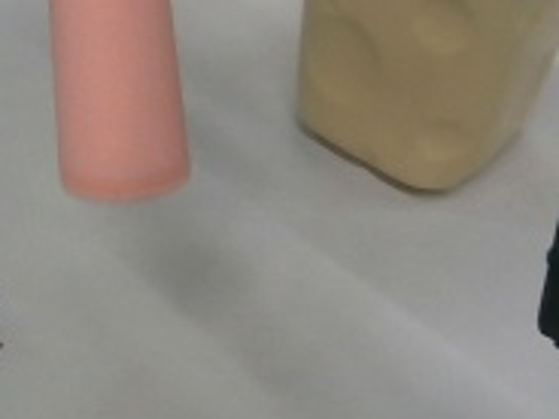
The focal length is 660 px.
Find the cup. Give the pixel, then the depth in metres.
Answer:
(454,1), 0.210 metres

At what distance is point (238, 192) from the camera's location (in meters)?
0.273

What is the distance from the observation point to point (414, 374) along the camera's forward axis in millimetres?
225

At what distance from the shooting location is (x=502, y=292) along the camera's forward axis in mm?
249

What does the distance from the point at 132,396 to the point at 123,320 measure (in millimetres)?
29

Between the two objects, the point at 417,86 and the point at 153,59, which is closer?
the point at 153,59

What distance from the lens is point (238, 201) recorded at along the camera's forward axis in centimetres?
27.1

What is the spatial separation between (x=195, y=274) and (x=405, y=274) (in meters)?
0.077

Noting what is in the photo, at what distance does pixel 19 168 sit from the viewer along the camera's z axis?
0.275 meters

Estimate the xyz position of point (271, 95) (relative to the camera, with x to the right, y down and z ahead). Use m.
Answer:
(-0.004, -0.055, 0.317)

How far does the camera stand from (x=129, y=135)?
0.135m

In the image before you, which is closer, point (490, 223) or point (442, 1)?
point (442, 1)

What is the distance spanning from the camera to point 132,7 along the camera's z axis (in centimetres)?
13.5

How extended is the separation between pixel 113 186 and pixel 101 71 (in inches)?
0.96

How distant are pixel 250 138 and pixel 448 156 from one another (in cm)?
8.7

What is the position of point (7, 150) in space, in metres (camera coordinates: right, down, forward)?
(-0.122, -0.027, 0.282)

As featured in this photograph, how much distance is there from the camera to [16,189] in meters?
0.267

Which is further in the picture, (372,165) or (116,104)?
(372,165)
